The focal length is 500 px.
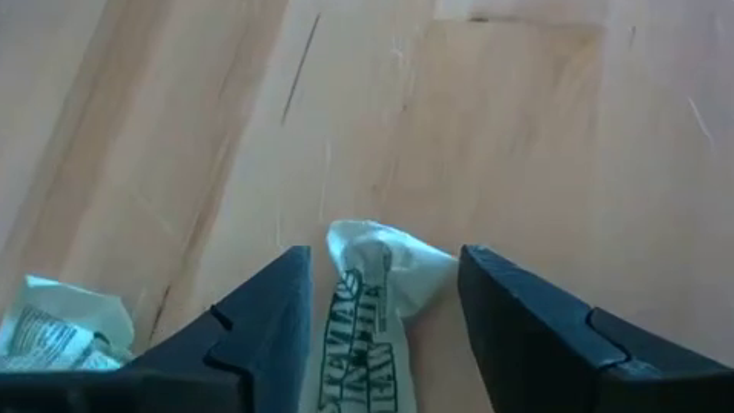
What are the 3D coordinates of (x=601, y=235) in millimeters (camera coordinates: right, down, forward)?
(49, 6, 107)

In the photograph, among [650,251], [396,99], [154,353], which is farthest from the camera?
[396,99]

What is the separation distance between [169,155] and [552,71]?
4.18 inches

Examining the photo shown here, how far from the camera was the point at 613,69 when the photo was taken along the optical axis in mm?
117

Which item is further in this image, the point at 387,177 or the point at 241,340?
the point at 387,177

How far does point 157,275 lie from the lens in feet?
0.431

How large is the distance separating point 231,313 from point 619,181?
0.085 m

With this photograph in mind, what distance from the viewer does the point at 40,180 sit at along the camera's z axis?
153 millimetres

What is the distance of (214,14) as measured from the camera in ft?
0.514

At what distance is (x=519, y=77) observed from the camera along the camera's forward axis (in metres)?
0.123

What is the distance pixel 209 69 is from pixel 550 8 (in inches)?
3.86

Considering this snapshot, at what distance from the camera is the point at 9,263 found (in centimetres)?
14.6

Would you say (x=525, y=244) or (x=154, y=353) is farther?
(x=525, y=244)

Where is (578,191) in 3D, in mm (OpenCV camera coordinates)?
(46, -4, 111)

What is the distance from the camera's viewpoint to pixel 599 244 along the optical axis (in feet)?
0.349

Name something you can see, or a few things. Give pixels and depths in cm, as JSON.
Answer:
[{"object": "wooden counter", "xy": [582, 99], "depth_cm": 11.7}]

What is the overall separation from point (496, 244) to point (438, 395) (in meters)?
0.034

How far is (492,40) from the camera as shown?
12.8cm
